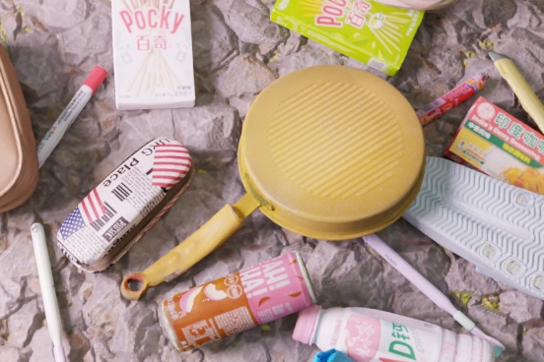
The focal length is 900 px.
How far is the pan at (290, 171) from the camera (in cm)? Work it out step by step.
Edge pixels: (123, 278), (417, 195)
Actual size across the line of sight ≈ 31.6 cm
Size in pixels = √((417 − 123)² + (278 − 195)²) = 305 px
Depth = focal length × actual size ÷ size in pixels = 900 × 31.6 ÷ 305 = 93.2 cm
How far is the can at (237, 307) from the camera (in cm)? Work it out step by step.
Edge pixels: (164, 329), (309, 276)
Actual size across the line of sight ≈ 15.2 cm
Size in pixels = √((309 − 164)² + (329 − 276)²) = 154 px
Depth = focal length × actual size ÷ size in pixels = 900 × 15.2 ÷ 154 = 88.8 cm
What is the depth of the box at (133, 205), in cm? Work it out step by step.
Edge pixels: (183, 145), (69, 260)
Actual size across the line of sight ≈ 16.4 cm
Size in pixels = √((183 − 69)² + (260 − 145)²) = 162 px
Depth = focal length × actual size ÷ size in pixels = 900 × 16.4 ÷ 162 = 91.1 cm
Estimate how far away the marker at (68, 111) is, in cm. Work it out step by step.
Edge pixels: (103, 68), (38, 160)
Actual size across the line of sight ≈ 11.9 cm
Size in pixels = √((103 − 38)² + (160 − 68)²) = 113 px
Depth = focal length × actual size ÷ size in pixels = 900 × 11.9 ÷ 113 = 94.8 cm
